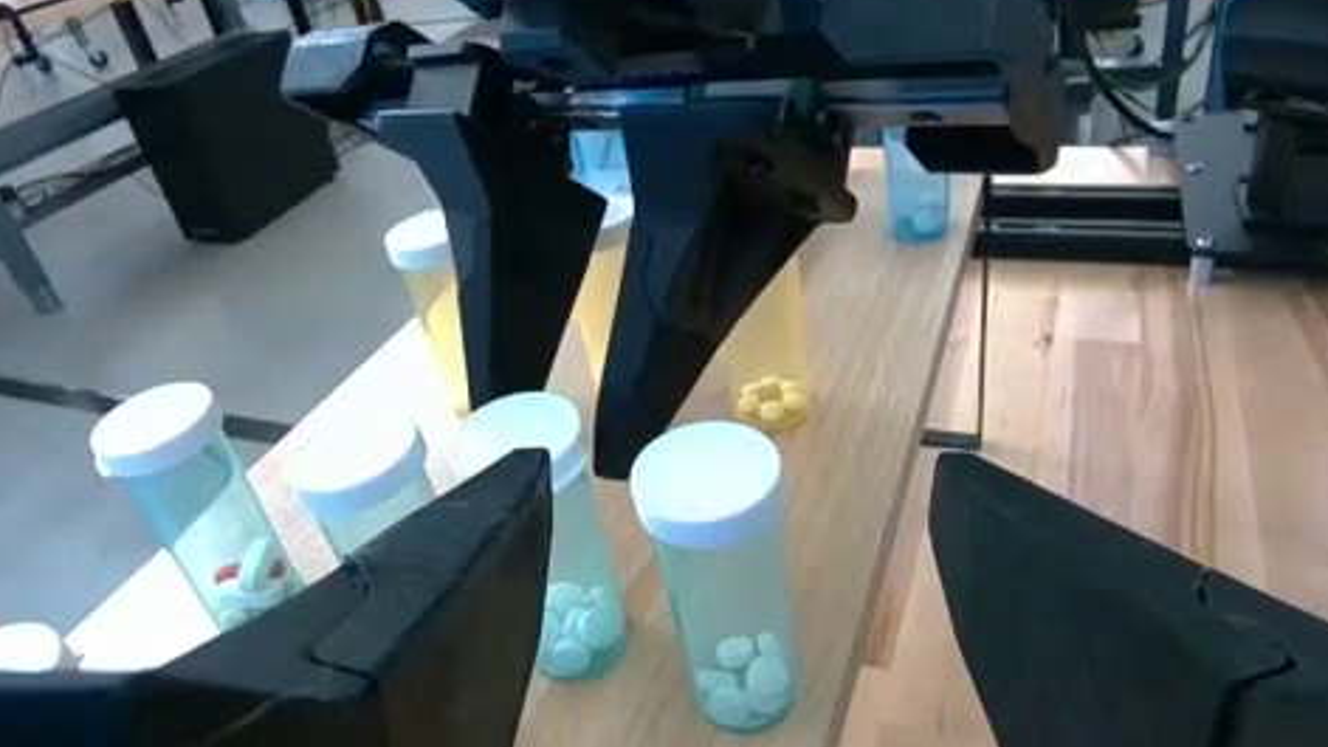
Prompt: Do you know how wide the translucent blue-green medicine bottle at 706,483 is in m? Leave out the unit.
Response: 0.022

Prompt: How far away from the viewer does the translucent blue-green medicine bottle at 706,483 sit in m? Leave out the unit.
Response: 0.155

